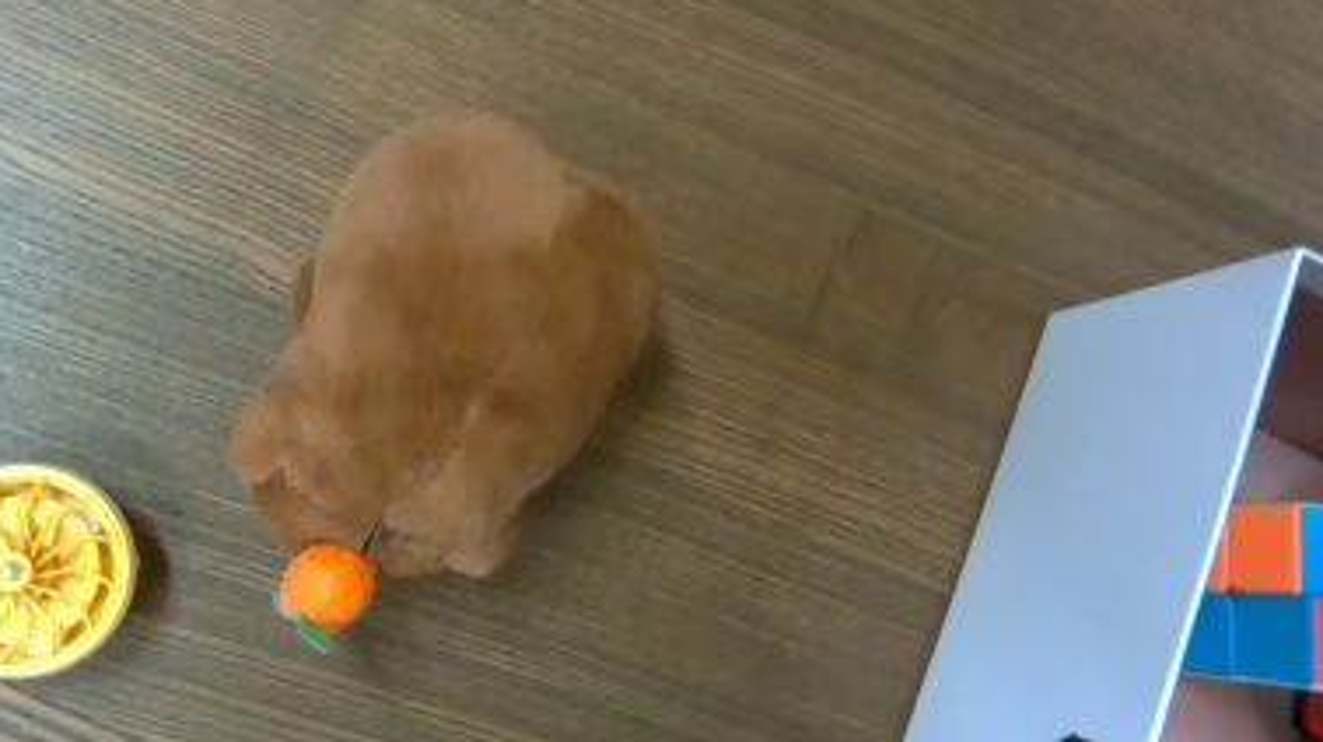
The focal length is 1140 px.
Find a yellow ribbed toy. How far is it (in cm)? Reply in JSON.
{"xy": [22, 551], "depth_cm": 26.5}
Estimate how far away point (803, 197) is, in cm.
34.7
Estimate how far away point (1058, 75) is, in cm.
37.1
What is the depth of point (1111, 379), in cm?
31.3
